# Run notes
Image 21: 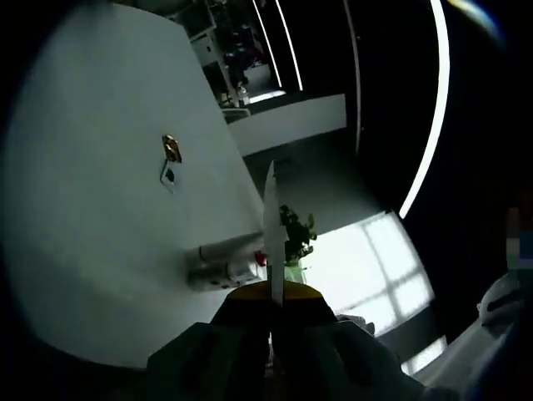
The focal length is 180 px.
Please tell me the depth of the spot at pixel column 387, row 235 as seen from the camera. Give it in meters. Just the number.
2.30
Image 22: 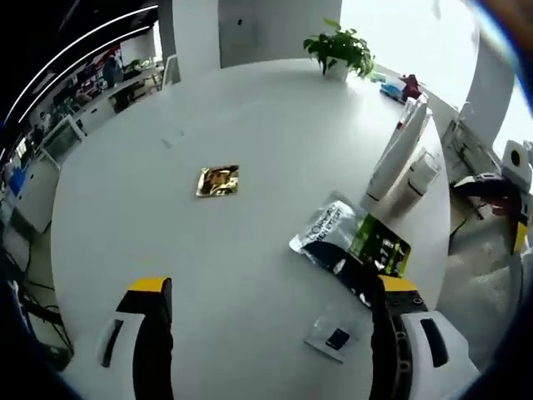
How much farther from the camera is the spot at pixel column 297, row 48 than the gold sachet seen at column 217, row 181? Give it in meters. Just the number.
1.60
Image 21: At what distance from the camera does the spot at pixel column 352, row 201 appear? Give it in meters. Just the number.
2.82
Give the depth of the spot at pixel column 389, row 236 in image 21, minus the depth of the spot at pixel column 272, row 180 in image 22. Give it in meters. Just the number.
2.02
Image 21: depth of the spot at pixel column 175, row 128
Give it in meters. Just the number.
0.37
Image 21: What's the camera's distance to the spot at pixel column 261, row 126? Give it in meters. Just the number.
2.78
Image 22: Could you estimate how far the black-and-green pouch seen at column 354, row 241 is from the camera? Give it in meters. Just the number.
0.21
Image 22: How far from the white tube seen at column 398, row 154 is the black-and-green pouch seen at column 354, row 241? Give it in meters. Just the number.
0.12
